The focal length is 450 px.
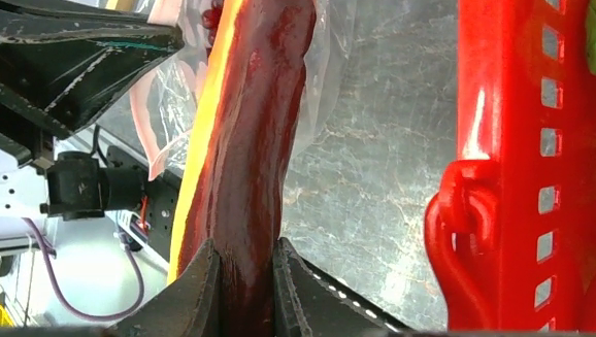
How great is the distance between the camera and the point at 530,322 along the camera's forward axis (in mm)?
142

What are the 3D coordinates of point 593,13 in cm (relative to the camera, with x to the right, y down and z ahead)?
(10.0, -5.3, 16.6)

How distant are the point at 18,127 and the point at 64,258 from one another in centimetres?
70.6

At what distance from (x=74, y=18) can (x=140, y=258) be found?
0.51 m

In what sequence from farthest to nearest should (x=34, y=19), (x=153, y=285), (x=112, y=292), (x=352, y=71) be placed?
1. (x=112, y=292)
2. (x=153, y=285)
3. (x=352, y=71)
4. (x=34, y=19)

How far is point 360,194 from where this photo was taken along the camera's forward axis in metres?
0.42

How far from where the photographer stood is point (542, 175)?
147 millimetres

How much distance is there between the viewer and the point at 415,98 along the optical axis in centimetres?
39.2

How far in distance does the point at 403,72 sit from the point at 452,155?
83 millimetres

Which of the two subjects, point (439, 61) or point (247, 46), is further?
point (439, 61)

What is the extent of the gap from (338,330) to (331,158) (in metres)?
0.37

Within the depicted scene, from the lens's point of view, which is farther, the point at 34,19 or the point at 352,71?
the point at 352,71

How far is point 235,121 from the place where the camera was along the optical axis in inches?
6.08

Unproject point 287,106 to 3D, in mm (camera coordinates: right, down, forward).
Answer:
(-4, -22, 162)

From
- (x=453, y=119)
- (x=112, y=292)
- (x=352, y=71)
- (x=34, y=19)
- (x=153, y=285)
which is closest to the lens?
(x=34, y=19)

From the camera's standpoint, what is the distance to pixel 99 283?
2.401 ft

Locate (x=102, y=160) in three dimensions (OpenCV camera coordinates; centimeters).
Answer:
(-30.9, -1.3, 68.0)

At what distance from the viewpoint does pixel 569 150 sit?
0.17 m

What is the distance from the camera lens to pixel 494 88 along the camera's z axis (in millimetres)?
130

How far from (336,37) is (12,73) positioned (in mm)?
304

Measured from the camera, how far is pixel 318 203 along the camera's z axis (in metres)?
0.45

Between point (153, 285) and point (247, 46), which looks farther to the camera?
point (153, 285)

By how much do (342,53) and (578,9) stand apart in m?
0.28
